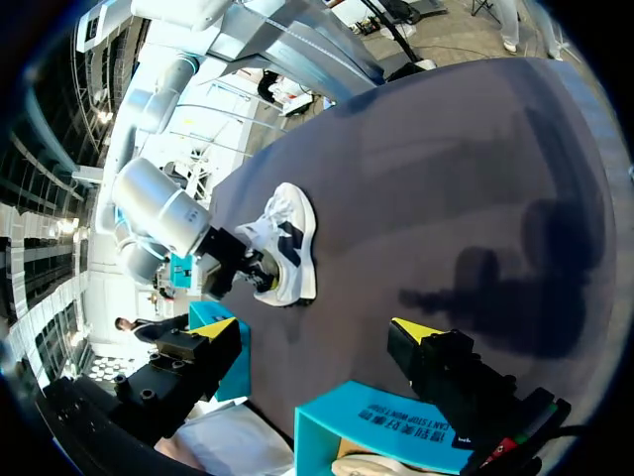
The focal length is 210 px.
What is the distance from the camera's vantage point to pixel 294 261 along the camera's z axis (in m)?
0.428

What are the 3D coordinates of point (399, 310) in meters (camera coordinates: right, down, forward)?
(0.137, 0.111, 0.310)

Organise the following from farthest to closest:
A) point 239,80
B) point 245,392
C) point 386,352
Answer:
point 239,80 → point 245,392 → point 386,352

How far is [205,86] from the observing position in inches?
90.59

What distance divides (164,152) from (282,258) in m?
5.004

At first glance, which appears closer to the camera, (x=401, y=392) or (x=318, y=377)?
(x=401, y=392)

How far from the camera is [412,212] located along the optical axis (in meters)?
0.317

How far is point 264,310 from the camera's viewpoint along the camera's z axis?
0.588 metres

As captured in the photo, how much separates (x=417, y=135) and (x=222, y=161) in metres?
3.627

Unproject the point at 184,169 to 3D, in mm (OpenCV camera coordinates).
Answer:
(-2752, -1549, 3603)

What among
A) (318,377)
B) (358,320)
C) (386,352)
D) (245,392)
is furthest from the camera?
(245,392)

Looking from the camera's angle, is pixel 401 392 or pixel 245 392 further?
pixel 245 392

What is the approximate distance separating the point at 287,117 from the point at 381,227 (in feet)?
7.778

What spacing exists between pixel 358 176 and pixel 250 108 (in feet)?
11.524

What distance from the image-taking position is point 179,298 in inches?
196.83

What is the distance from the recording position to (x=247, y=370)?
2.013 feet

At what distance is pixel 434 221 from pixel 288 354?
17.97 inches

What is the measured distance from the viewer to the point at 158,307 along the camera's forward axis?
202.90 inches

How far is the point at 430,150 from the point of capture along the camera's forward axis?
29.7cm

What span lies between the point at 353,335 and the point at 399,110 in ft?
1.505

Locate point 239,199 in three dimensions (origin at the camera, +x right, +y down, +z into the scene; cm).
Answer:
(-31.6, -17.7, 81.8)

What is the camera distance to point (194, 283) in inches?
60.45
